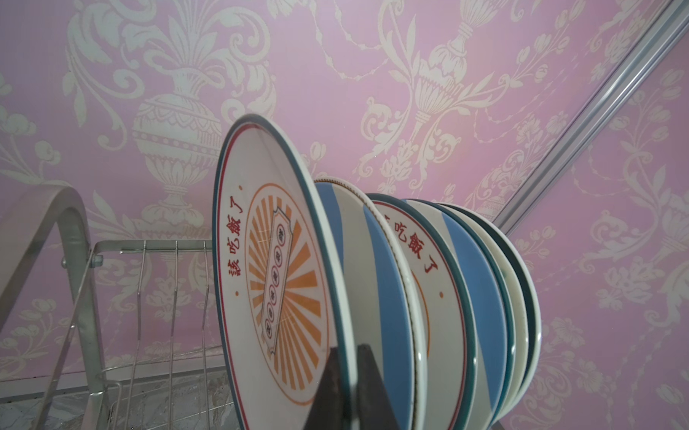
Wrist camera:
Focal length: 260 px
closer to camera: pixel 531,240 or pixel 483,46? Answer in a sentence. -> That's pixel 483,46.
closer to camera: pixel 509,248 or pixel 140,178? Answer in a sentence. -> That's pixel 509,248.
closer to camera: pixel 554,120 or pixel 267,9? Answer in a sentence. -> That's pixel 267,9.
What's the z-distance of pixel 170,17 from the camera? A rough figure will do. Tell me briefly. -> Looks like 224 millimeters.
